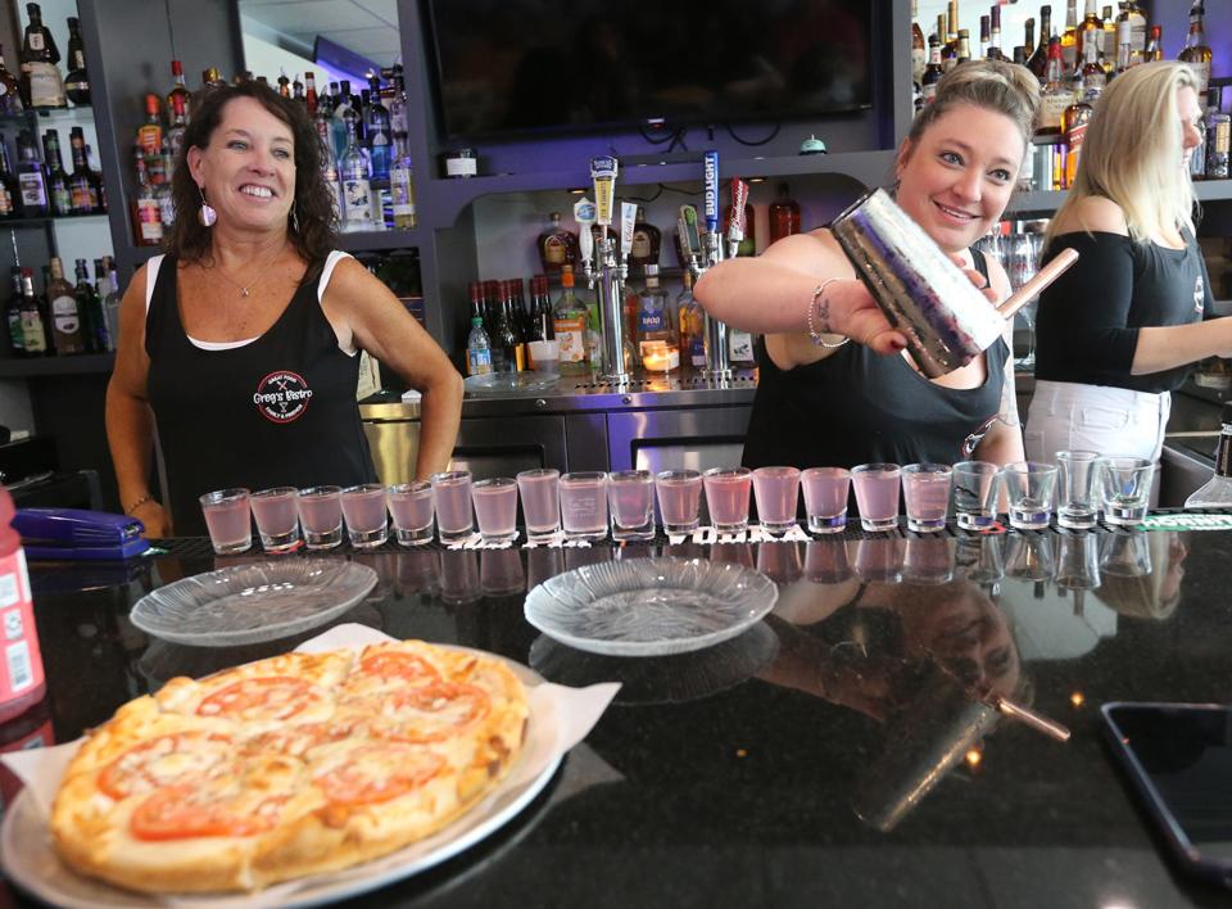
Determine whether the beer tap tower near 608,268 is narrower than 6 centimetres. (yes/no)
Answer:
no
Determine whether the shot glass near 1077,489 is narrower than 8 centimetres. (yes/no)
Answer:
yes
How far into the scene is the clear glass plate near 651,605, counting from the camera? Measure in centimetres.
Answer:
126 centimetres
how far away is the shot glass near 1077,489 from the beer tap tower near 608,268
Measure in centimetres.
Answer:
143 centimetres
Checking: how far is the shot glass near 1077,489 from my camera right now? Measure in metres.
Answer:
1.43 metres
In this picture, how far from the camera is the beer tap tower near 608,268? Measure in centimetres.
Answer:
274 centimetres
